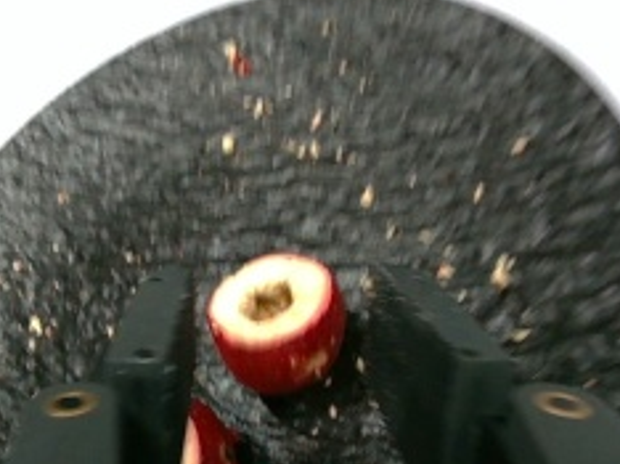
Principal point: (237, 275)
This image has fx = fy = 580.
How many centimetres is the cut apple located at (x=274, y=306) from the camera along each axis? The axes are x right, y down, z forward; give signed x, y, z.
[0.8, 0.7, 12.1]
